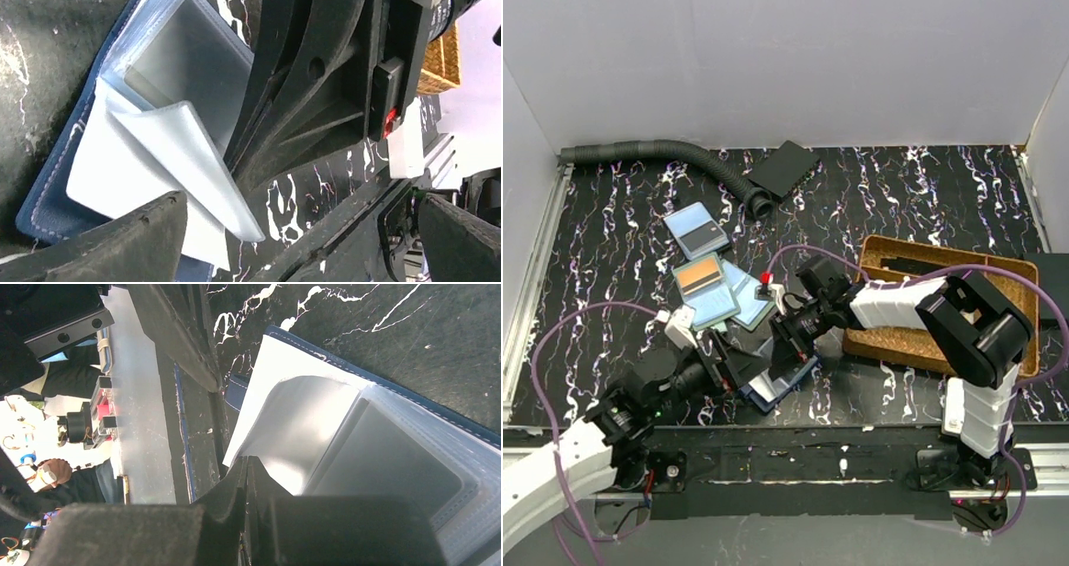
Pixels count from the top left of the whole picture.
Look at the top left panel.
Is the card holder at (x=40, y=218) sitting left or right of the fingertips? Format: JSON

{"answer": "left"}

